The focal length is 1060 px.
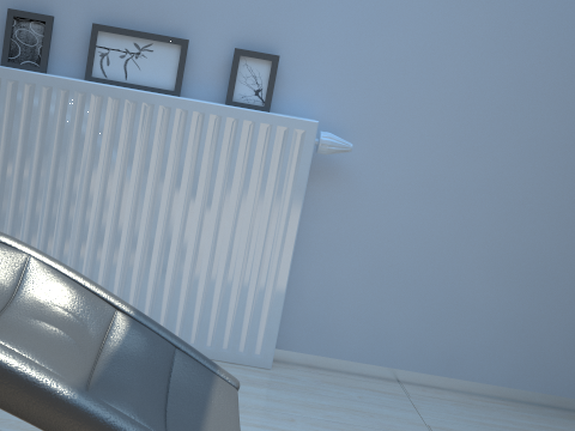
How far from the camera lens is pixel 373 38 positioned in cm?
340

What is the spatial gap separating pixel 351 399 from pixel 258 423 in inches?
19.4

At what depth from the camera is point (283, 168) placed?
10.9ft

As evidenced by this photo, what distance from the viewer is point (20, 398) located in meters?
1.27

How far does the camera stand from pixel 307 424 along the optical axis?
9.48ft

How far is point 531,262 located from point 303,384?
862 mm

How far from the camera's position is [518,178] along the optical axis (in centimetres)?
350

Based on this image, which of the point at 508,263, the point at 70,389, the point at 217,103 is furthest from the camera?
the point at 508,263

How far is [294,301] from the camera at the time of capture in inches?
138

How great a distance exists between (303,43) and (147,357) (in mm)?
1847

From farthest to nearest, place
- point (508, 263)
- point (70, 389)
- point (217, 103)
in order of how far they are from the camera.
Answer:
point (508, 263) → point (217, 103) → point (70, 389)

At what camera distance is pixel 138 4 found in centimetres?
333

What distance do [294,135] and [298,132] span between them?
18 millimetres

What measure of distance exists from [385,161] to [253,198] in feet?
1.49

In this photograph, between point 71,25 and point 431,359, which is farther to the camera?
point 431,359

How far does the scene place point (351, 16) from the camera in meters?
3.39

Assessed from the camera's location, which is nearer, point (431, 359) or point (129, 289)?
point (129, 289)

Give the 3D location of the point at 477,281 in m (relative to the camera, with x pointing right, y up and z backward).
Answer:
(0.62, -0.22, -3.53)

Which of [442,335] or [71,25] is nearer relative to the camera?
[71,25]

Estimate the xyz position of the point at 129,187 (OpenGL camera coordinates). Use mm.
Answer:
(-487, 88, -3277)

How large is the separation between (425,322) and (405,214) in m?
0.37

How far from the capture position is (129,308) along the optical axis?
74.5 inches

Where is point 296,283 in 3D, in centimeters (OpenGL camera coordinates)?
(3, -22, -348)
